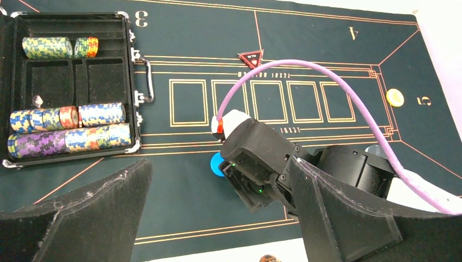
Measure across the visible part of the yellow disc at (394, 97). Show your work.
True span ~ 5.4 cm
Edge pixels: (388, 90), (402, 105)
Apparent span = sqrt((402 - 388)**2 + (105 - 90)**2) = 21 px
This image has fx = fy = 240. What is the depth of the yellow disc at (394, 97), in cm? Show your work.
Distance from the camera = focal length * true span / apparent span = 240 * 5.4 / 21 = 61.7 cm
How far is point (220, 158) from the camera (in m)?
0.482
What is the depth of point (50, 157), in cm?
39.5
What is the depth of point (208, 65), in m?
0.542
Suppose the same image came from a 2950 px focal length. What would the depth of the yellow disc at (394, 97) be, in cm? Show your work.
Distance from the camera = focal length * true span / apparent span = 2950 * 5.4 / 21 = 758.6 cm
